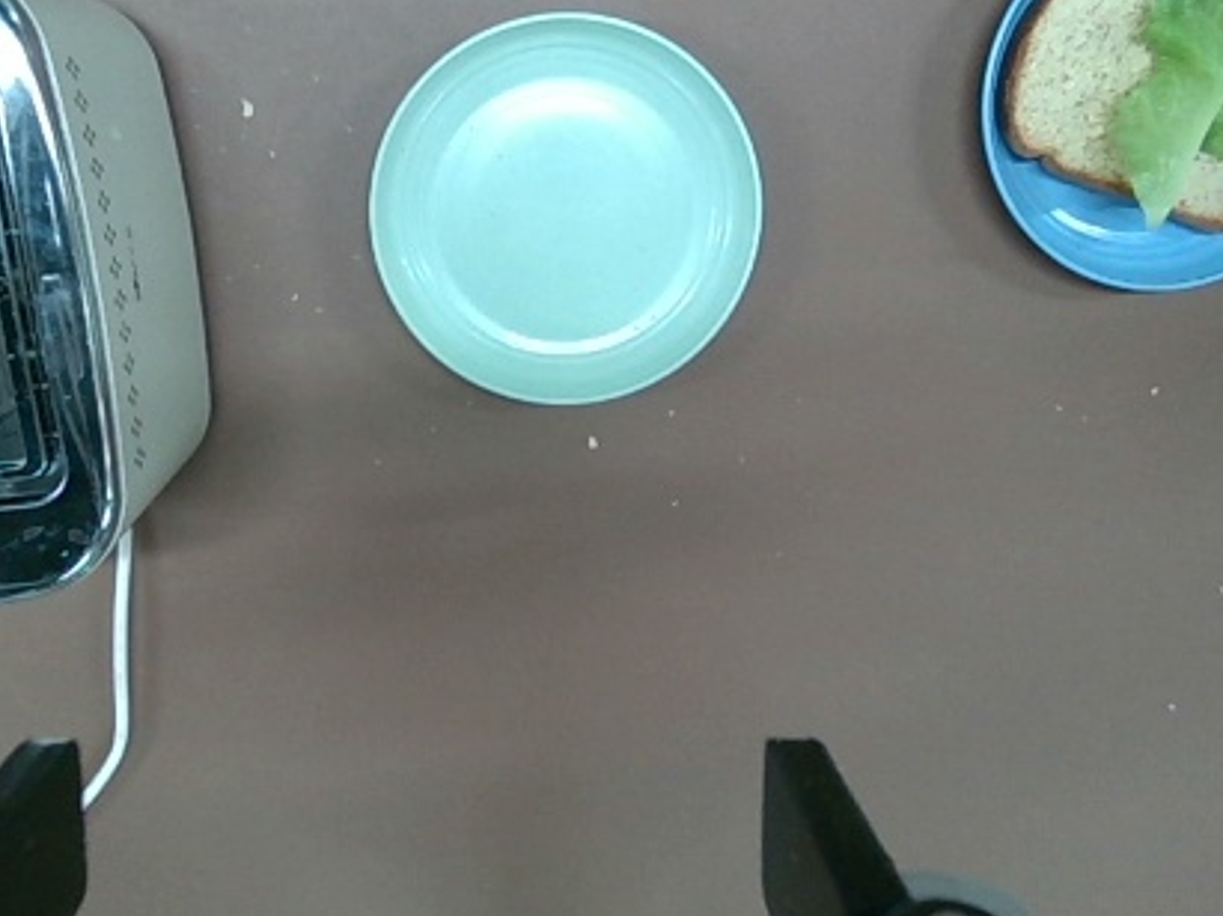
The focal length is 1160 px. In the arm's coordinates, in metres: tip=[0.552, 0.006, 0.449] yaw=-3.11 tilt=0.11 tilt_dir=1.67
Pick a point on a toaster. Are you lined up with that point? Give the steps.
Toaster: at (120, 260)
Spot straight below the gripper: (473, 274)
Error right in the picture ≈ -0.140 m
Error up in the picture ≈ 0.030 m
Picture right, in the arm's axes = (cos(yaw), sin(yaw)) = (cos(-3.11), sin(-3.11)) = (-1.000, -0.032)
Picture up, in the arm's axes = (-sin(yaw), cos(yaw)) = (0.032, -1.000)
Move = error right * picture right + error up * picture up = -0.140 * (-1.000, -0.032) + 0.030 * (0.032, -1.000) = (0.141, -0.026) m
Target = tip + move = (0.552, 0.006) + (0.141, -0.026) = (0.693, -0.020) m
Length of the move = sqrt(0.141^2 + (-0.026)^2) = 0.143 m
Lined up (within 0.02 m)? 0.143 >= 0.02, so no
